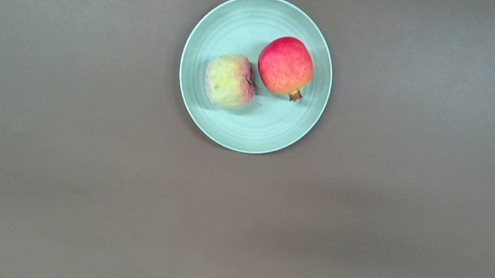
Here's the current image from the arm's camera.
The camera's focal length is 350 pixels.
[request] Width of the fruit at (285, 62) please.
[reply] 7.6 centimetres
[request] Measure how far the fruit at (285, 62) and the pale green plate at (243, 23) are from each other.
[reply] 10.7 centimetres
